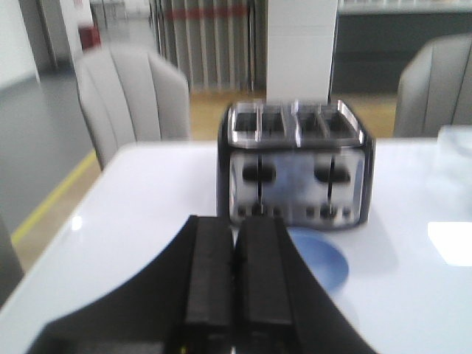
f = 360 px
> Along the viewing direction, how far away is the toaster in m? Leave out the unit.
0.567
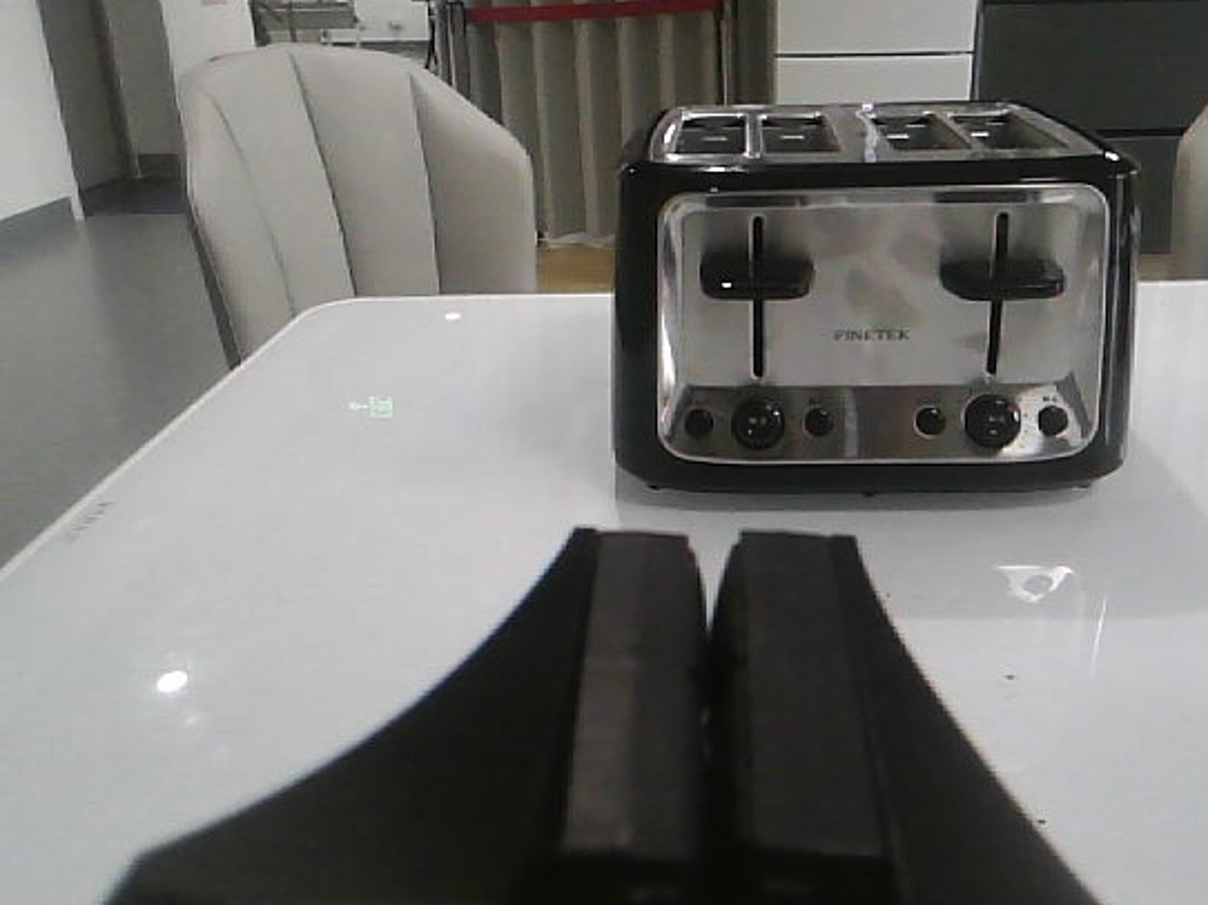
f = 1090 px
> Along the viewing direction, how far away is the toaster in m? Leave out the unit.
0.526
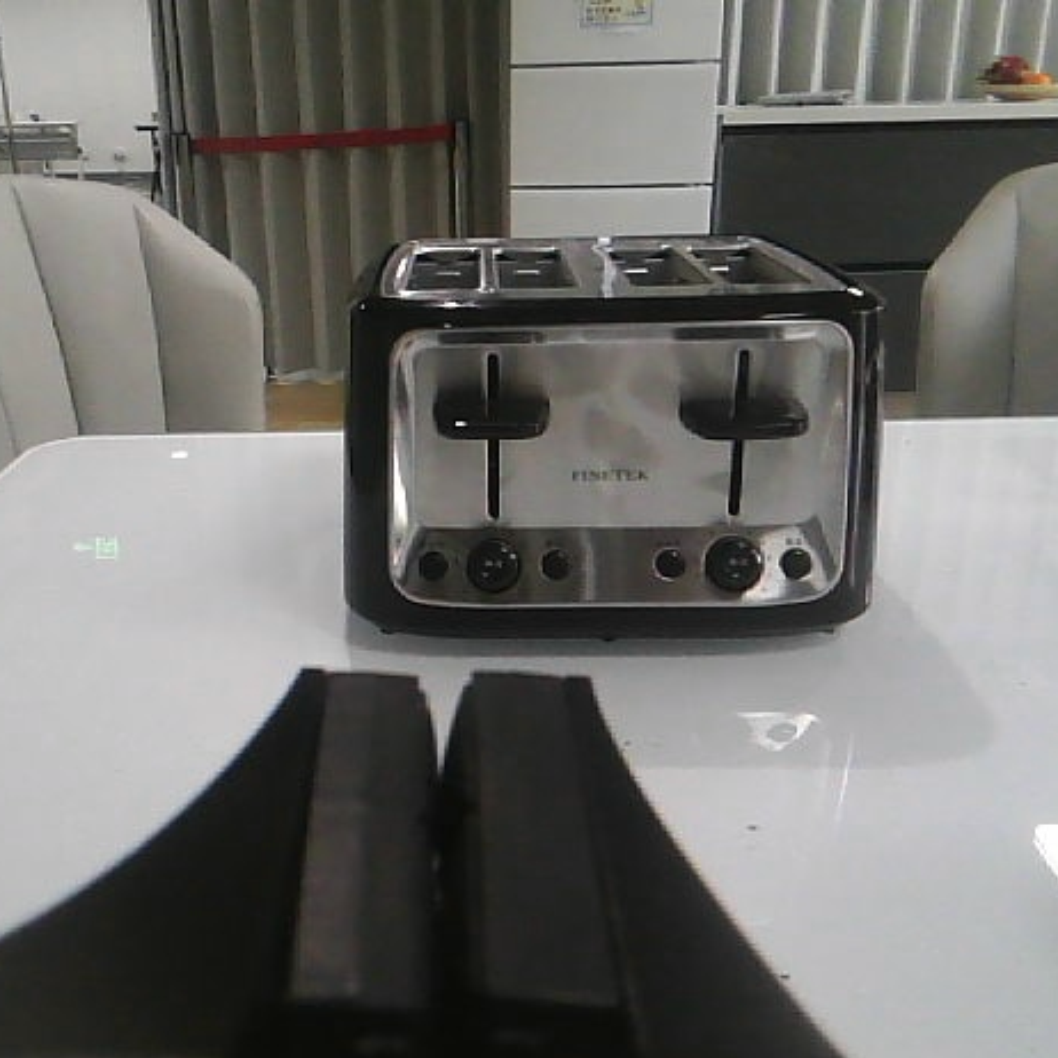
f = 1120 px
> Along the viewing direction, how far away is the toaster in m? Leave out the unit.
0.527
